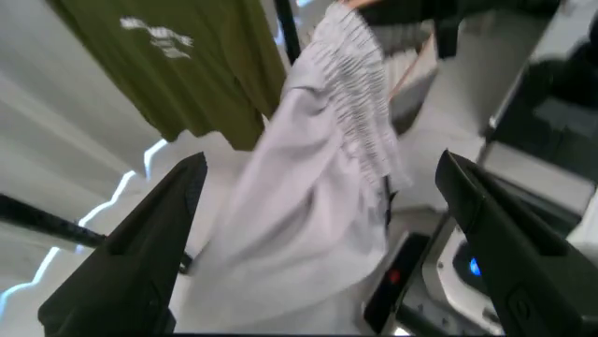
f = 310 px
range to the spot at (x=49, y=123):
1.06 metres
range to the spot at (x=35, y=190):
1.14 metres
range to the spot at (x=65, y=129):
1.11 metres
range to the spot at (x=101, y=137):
1.22 metres
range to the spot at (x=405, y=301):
0.42 metres
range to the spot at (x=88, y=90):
1.12 metres
